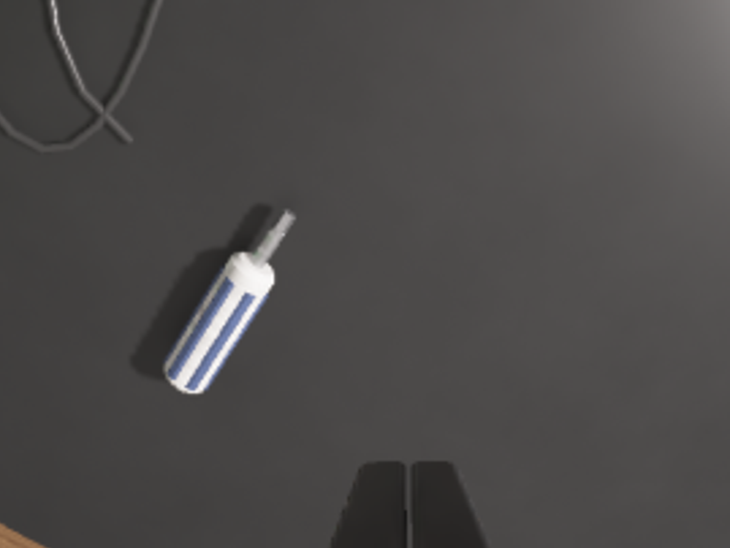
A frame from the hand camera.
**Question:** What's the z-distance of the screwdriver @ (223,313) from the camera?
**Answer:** The screwdriver @ (223,313) sits 16.6 inches from the camera.

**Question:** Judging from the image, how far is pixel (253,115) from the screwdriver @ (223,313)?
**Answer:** The distance separating pixel (253,115) and the screwdriver @ (223,313) is roughly 3.7 inches.

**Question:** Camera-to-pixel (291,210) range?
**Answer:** The image puts pixel (291,210) at a depth of 16.8 inches.

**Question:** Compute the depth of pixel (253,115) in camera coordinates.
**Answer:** Seen from the camera, pixel (253,115) lies at a depth of 16.1 inches.

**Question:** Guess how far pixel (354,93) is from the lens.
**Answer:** The scene depth at pixel (354,93) is 15.9 inches.

